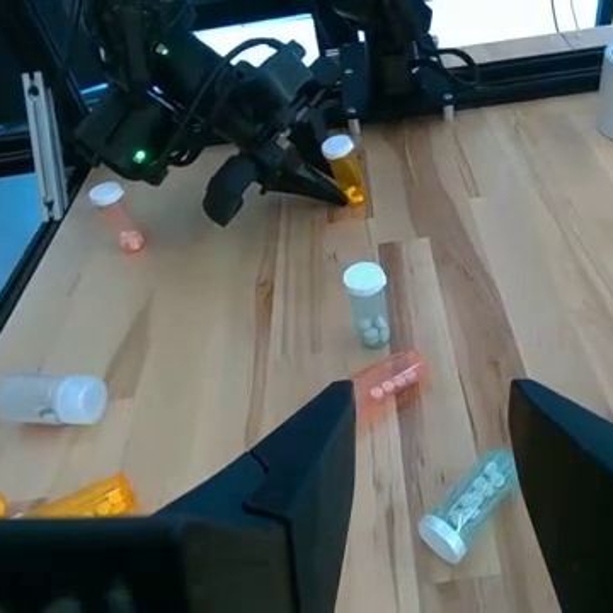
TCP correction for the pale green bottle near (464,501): right 1.1 in, down 5.6 in
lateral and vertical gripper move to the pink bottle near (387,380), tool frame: left 0.5 in, down 4.6 in
